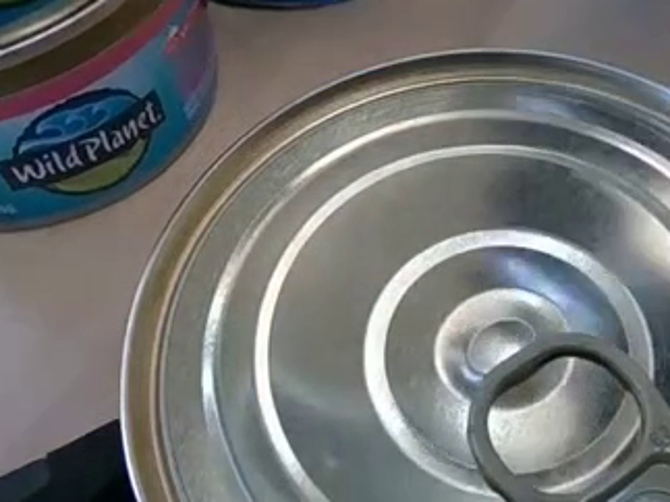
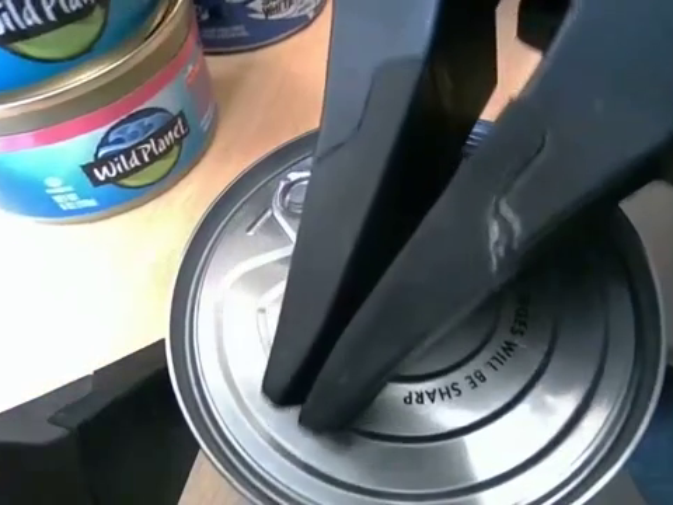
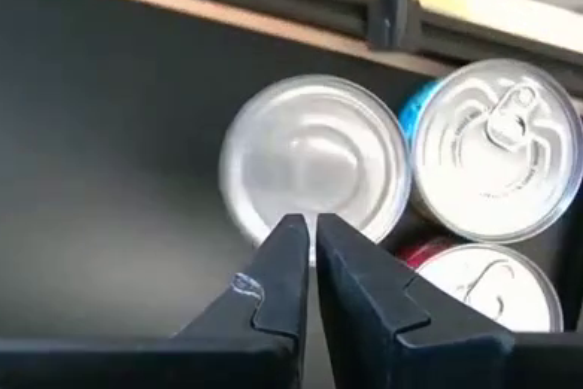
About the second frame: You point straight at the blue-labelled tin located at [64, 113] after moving 79 mm left and 51 mm up.
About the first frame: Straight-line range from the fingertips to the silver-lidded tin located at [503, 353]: 30 mm.
